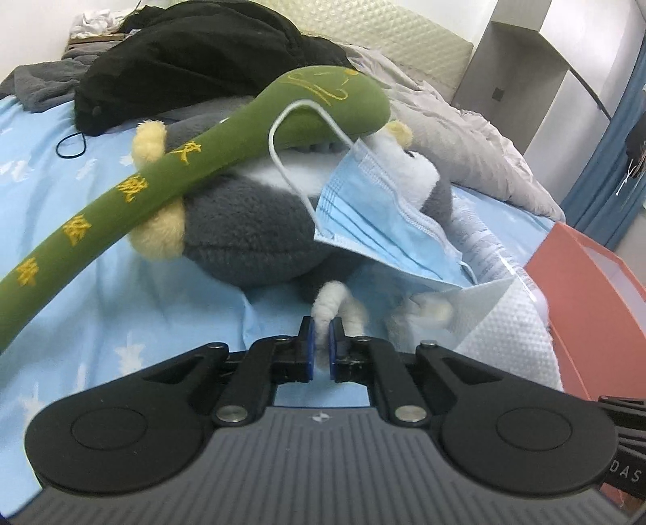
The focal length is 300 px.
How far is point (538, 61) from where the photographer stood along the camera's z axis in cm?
128.9

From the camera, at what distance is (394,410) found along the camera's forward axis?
0.06 metres

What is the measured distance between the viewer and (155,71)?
29.0 cm

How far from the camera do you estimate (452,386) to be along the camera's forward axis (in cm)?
6.7

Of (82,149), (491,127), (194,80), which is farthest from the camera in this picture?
(491,127)

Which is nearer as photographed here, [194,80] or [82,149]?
[82,149]

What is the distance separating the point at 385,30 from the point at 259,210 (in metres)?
1.75

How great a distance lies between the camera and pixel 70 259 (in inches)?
4.28

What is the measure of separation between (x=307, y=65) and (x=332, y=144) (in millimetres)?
314

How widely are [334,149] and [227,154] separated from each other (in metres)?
0.08

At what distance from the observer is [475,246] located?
0.32 metres

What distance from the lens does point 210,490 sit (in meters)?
0.04

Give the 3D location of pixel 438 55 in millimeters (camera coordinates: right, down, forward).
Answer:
(698, -1198, 1447)

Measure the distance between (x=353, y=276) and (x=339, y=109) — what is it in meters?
0.12

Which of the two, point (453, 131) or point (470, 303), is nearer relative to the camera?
point (470, 303)

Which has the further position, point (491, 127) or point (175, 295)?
point (491, 127)

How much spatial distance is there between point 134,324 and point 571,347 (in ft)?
1.32

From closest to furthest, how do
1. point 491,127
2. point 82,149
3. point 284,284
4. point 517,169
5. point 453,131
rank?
1. point 284,284
2. point 82,149
3. point 453,131
4. point 517,169
5. point 491,127

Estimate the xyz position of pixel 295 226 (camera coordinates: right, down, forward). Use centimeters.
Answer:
(-1.6, -1.6, 17.7)

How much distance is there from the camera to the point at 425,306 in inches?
7.67

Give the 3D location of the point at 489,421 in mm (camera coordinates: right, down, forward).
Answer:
(36, 37, 51)

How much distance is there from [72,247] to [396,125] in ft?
0.89

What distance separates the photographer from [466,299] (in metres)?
0.18
